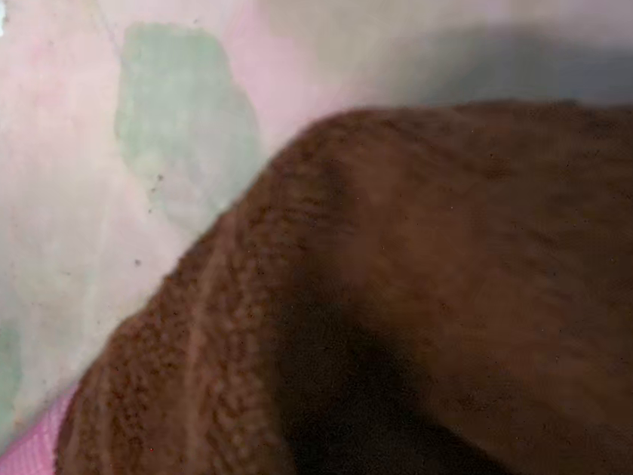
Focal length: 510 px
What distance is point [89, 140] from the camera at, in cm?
11.2
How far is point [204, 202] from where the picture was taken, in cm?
10.2
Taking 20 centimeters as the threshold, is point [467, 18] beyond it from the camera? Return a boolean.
false
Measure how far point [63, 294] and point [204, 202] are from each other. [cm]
4.4
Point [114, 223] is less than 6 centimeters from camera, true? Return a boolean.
false
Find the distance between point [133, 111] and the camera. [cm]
10.8
